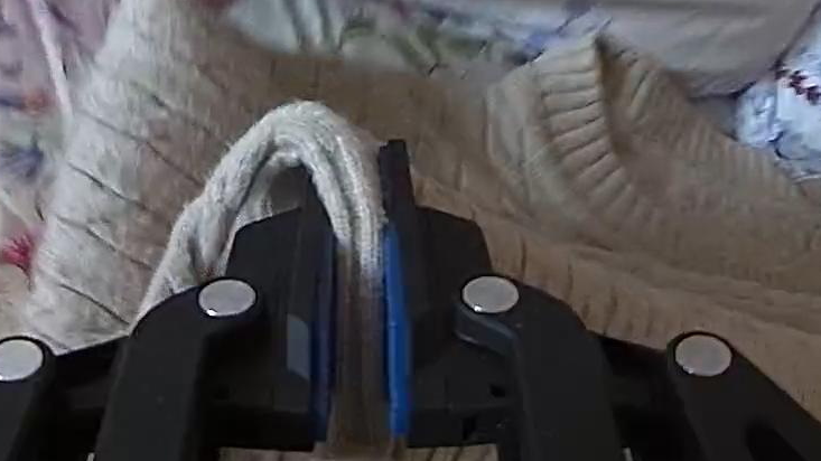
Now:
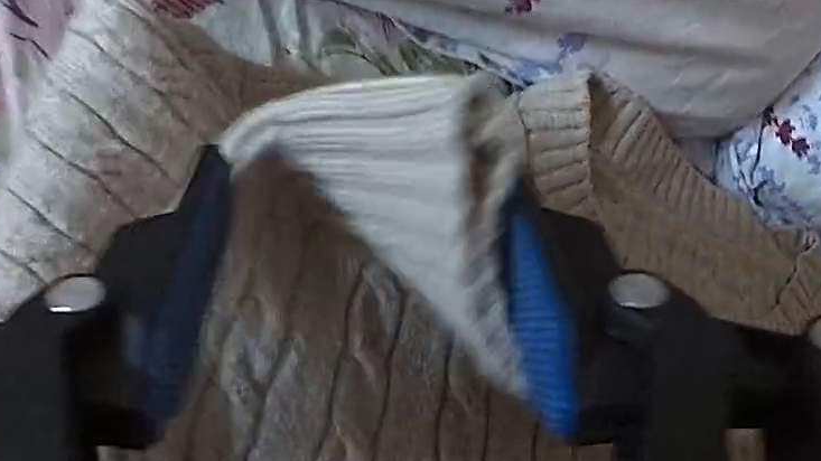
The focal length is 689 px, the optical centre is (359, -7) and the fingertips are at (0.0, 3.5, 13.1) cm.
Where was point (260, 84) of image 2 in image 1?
[289, 66]
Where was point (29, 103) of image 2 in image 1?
[79, 92]
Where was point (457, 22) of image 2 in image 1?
out of view
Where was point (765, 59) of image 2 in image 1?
[763, 9]
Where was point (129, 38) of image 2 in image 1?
[167, 18]
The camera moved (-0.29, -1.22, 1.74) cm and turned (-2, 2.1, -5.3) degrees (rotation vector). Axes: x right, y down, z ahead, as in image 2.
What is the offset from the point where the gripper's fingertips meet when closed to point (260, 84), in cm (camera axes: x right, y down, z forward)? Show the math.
Match in image 1: (289, 66)
Lens distortion: small
With the camera's turn undone = (289, 66) rotated by (2, -2.1, 5.3) degrees = (258, 34)
Disparity in y = 34 − 84 = -50 px
Pixels from centre = 34 − (-7) = 41 px
Depth = (focal length × move down − pixels from centre × move ahead) / disparity = (689 × (-1.22) − 41 × 1.74) / (-50) = (-840.58 − 71.34) / (-50) = -911.92 / (-50) = 18.2 cm
Right of the camera = (x − centre x) × depth / focal length = (260 − 359) × 18.2 / 689 = -2.6 cm
Down from the camera = (y − centre y) × depth / focal length = (84 − (-7)) × 18.2 / 689 = 2.4 cm
From the fingertips = (right, down, depth) − fingertips = (-2.6, 2.4, 18.2) − (0.0, 3.5, 13.1) = (-2.6, -1.1, 5.1) cm
Between the fingers? no
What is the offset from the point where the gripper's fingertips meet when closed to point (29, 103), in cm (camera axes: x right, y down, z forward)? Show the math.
Match in image 1: (79, 92)
Lens distortion: large, but it has little effect on this depth
With the camera's turn undone = (79, 92) rotated by (2, -2.1, 5.3) degrees = (43, 41)
Disparity in y = 41 − 103 = -62 px
Pixels from centre = 41 − (-7) = 48 px
Depth = (focal length × move down − pixels from centre × move ahead) / disparity = (689 × (-1.22) − 48 × 1.74) / (-62) = (-840.58 − 83.52) / (-62) = -924.1 / (-62) = 14.9 cm
Right of the camera ≈ -7.8 cm
Down from the camera ≈ 2.6 cm
From the fingertips = (right, down, depth) − fingertips = (-7.8, 2.6, 14.9) − (0.0, 3.5, 13.1) = (-7.8, -0.9, 1.8) cm
Between the fingers? no
